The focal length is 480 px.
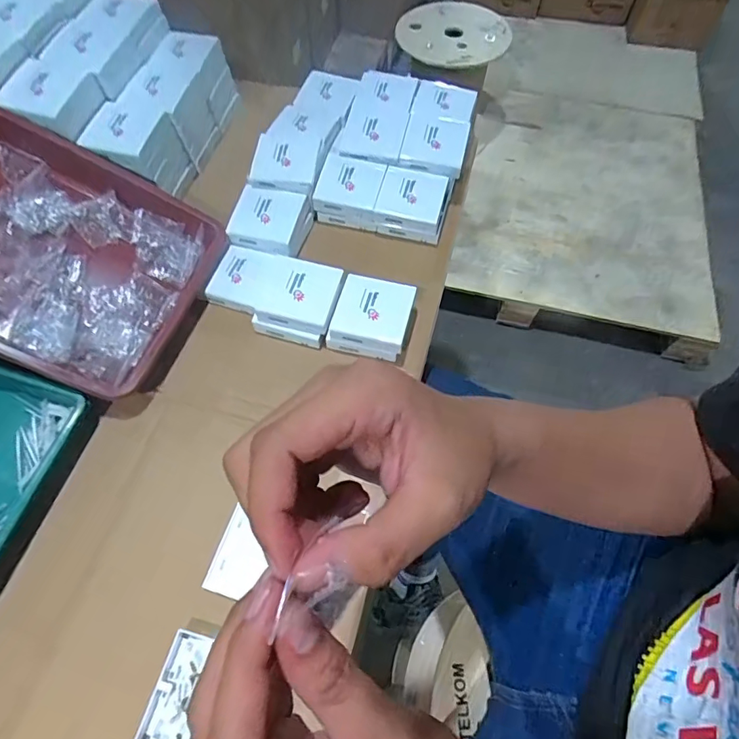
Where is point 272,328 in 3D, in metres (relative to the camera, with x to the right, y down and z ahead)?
(-0.115, -0.049, 0.573)

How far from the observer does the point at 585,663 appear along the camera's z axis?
0.371m

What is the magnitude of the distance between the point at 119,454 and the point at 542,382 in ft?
4.121

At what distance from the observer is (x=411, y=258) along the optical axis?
67.4cm

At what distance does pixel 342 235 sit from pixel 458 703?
56.9cm

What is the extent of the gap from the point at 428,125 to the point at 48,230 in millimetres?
492

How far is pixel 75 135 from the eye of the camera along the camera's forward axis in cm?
57.8

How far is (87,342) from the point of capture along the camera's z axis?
0.546 meters

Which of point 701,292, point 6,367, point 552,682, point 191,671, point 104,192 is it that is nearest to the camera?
point 552,682

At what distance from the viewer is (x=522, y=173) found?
1506 millimetres

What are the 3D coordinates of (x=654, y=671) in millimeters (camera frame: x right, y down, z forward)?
(182, 193, 310)

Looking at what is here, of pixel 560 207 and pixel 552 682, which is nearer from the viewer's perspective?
pixel 552 682

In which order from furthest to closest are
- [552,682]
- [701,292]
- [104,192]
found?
[701,292] > [104,192] > [552,682]

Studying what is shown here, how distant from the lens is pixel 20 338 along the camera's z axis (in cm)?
52.2

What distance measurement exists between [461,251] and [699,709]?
4.319 ft

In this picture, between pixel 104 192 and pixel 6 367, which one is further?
pixel 104 192

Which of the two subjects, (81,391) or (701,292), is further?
(701,292)

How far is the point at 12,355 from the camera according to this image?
0.476 metres

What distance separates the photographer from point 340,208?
25.31 inches

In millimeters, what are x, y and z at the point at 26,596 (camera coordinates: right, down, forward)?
(-343, 227, 483)

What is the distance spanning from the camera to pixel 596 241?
152.4 centimetres

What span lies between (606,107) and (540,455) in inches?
77.79

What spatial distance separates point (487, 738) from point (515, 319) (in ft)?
3.894
